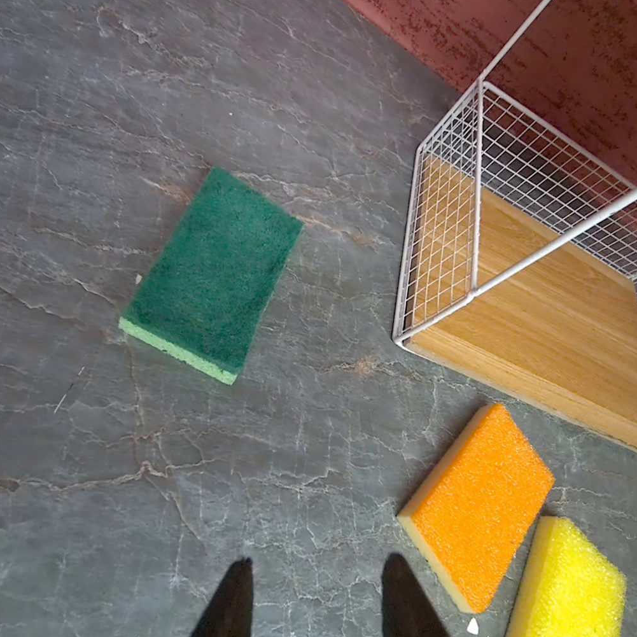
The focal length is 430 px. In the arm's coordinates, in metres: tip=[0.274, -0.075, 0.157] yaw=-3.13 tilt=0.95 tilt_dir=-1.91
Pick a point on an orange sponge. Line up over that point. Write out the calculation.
Orange sponge: at (469, 514)
Spot straight below the gripper: (186, 557)
Error right in the image ≈ 0.172 m
Error up in the image ≈ 0.019 m
Image right, in the arm's axes = (cos(yaw), sin(yaw)) = (cos(-3.13), sin(-3.13)) = (-1.000, -0.012)
Image up, in the arm's axes = (-sin(yaw), cos(yaw)) = (0.012, -1.000)
Move = error right × image right + error up × image up = 0.172 × (-1.000, -0.012) + 0.019 × (0.012, -1.000) = (-0.172, -0.021) m
New position = tip + move = (0.274, -0.075) + (-0.172, -0.021) = (0.102, -0.096) m
Distance to move = √((-0.172)² + (-0.021)²) = 0.173 m
Lined up already (within 0.02 m)? 0.173 ≥ 0.02, so no
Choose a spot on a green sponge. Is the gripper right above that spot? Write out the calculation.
Green sponge: at (202, 299)
Spot straight below the gripper: (186, 557)
Error right in the image ≈ -0.009 m (as if seen from straight overhead; perspective puts the point's pixel right of the landing spot)
Error up in the image ≈ 0.125 m
Image right, in the arm's axes = (cos(yaw), sin(yaw)) = (cos(-3.13), sin(-3.13)) = (-1.000, -0.012)
Image up, in the arm's axes = (-sin(yaw), cos(yaw)) = (0.012, -1.000)
Move = error right × image right + error up × image up = -0.009 × (-1.000, -0.012) + 0.125 × (0.012, -1.000) = (0.010, -0.125) m
New position = tip + move = (0.274, -0.075) + (0.010, -0.125) = (0.284, -0.200) m
Distance to move = √(0.010² + (-0.125)²) = 0.125 m
Lined up (within 0.02 m)? 0.125 ≥ 0.02, so no
